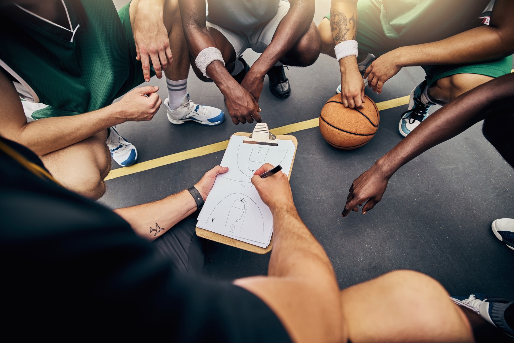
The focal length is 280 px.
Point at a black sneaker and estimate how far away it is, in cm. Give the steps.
Pixel: (279, 82)
Endpoints: (275, 67), (283, 98)
Size in pixels = √((283 - 275)² + (98 - 67)²) = 32 px
Physical size ≈ 15.4 cm
Distance from the camera = focal length · physical size / size in pixels = 280 · 15.4 / 32 = 134.8 cm
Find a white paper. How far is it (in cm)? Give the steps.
Pixel: (241, 193)
Endpoints: (227, 235), (260, 145)
Size in pixels = √((260 - 227)² + (235 - 145)²) = 96 px
Physical size ≈ 28.1 cm
Distance from the camera = focal length · physical size / size in pixels = 280 · 28.1 / 96 = 82.0 cm
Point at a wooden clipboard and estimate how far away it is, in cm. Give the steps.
Pixel: (233, 241)
Endpoints: (231, 245), (267, 125)
Size in pixels = √((267 - 231)² + (245 - 125)²) = 125 px
Physical size ≈ 34.7 cm
Distance from the camera = focal length · physical size / size in pixels = 280 · 34.7 / 125 = 77.7 cm
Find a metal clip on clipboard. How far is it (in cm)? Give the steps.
Pixel: (261, 135)
Endpoints: (243, 139), (276, 138)
Size in pixels = √((276 - 243)² + (139 - 138)²) = 33 px
Physical size ≈ 10.5 cm
Distance from the camera = focal length · physical size / size in pixels = 280 · 10.5 / 33 = 89.1 cm
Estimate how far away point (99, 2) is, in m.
0.920
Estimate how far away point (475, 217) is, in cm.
98.0
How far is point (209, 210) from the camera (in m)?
0.796
